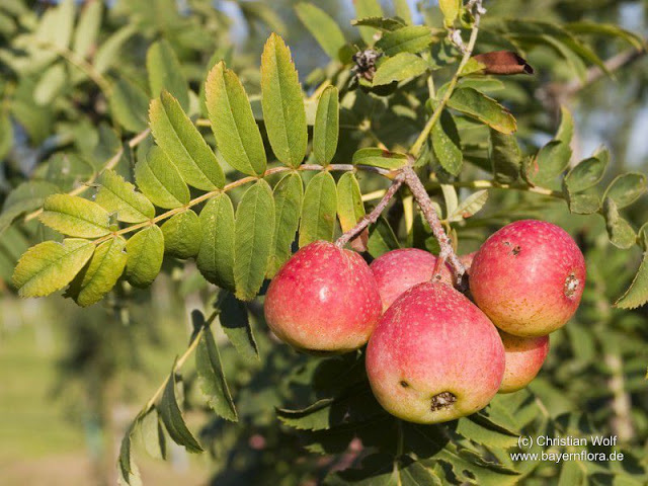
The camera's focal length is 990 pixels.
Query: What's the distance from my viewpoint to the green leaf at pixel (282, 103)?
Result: ~23.0 cm
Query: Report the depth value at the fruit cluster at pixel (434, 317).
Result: ~20.3 cm
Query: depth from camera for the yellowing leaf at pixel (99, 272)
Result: ~22.4 cm
